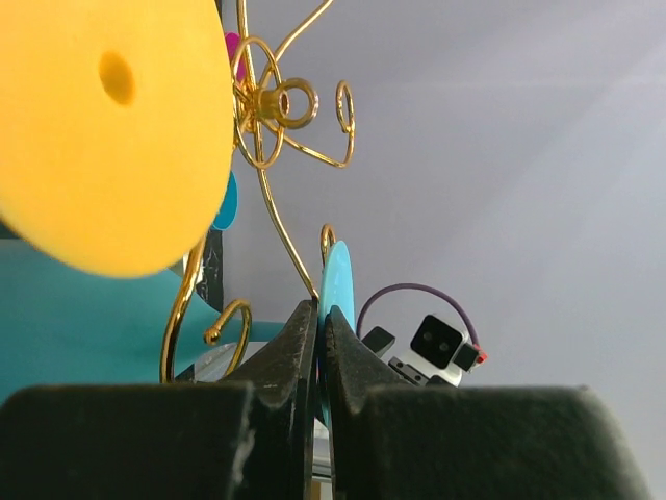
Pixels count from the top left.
Depth estimate for pixel 289,28, please. Tell me briefly.
31.8 inches, roughly.

Estimate depth: pixel 437,138. Tell me briefly.
Estimated at 29.4 inches.

In three-dimensional space, how far apart are pixel 623,203 and pixel 516,36? Tell me briefly.
My estimate is 13.4 inches.

What is the direct line distance between pixel 410,93 and pixel 289,28? Tell me briefly.
Around 11.0 inches, point to point.

Pixel 307,43 is how far from pixel 656,390? Tell me briefly.
Roughly 35.4 inches.

I'd like the distance from the camera to pixel 516,36. Tell me briefly.
Around 27.6 inches.

What's the camera's distance to pixel 307,43? Tell me briefly.
31.4 inches, roughly.

